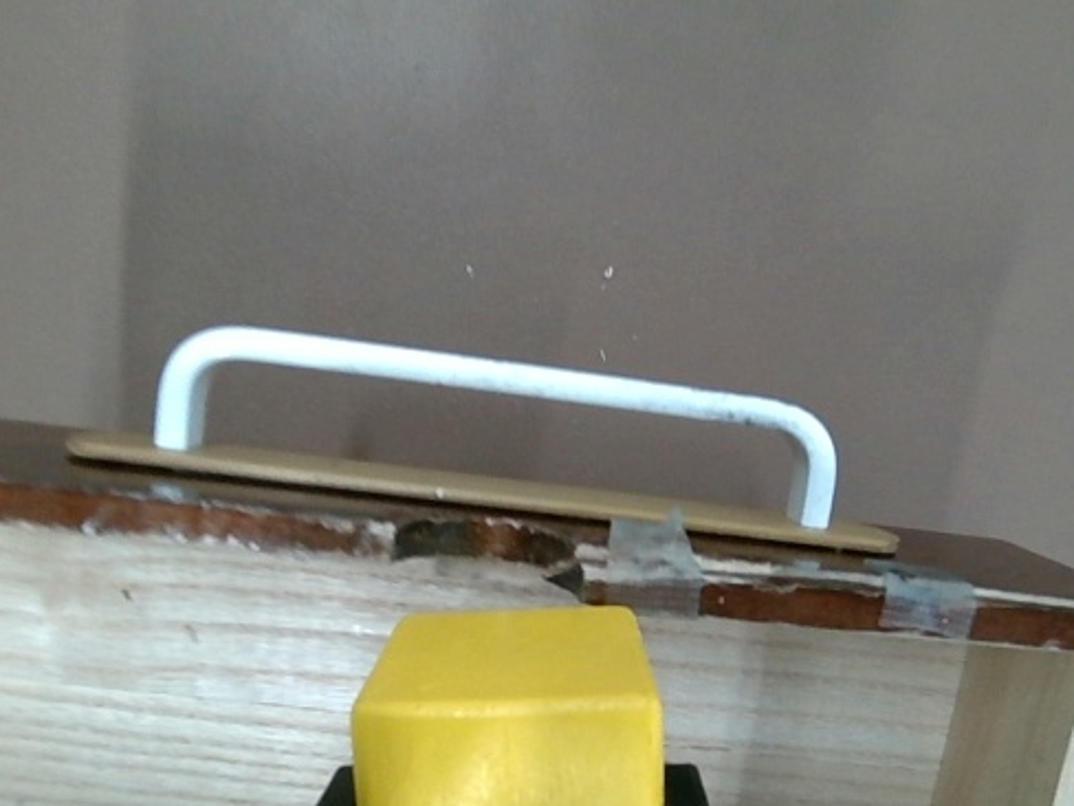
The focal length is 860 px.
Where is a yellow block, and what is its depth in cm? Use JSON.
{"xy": [507, 727], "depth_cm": 13.4}
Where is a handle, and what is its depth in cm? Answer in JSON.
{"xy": [183, 390], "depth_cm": 19.9}
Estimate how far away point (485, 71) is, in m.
0.32
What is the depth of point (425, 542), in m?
0.18
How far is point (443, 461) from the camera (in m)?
0.36
